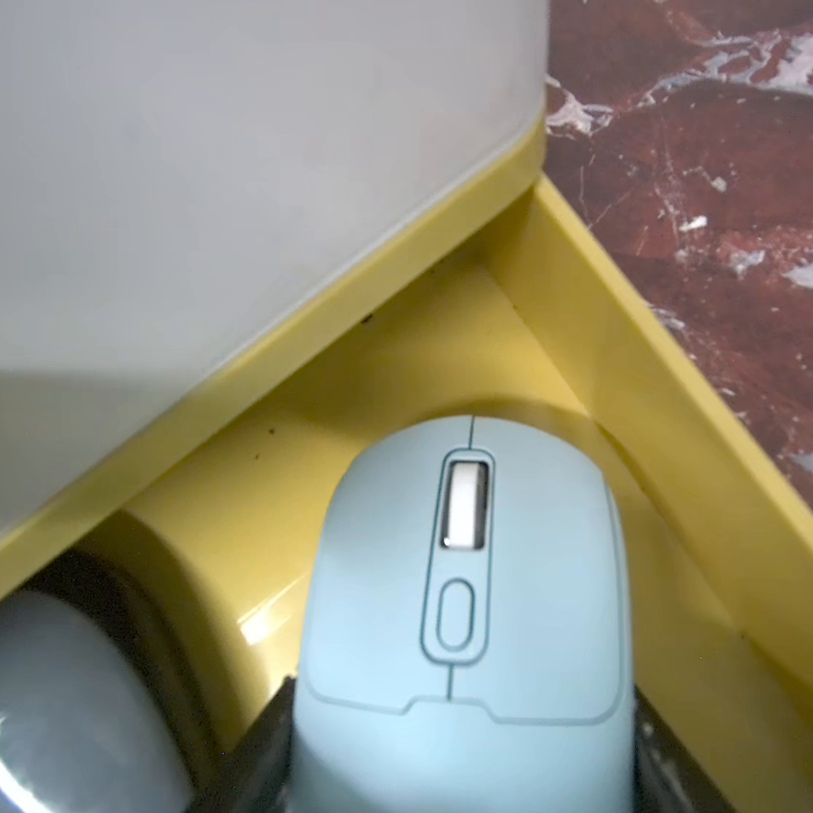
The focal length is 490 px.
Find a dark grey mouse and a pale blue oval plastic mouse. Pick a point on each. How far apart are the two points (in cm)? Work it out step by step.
Dark grey mouse: pixel (32, 757), depth ≈ 9.7 cm
Pale blue oval plastic mouse: pixel (463, 712), depth ≈ 7.5 cm
Offset across the image ≈ 8.7 cm
Depth offset = 9.7 - 7.5 = 2.2 cm
Distance = sqrt(offset across the image^2 + depth offset^2) = sqrt(8.7^2 + 2.2^2) = 9.0 cm
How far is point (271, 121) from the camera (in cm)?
5.7
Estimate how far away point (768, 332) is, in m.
0.137
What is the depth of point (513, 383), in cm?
14.1
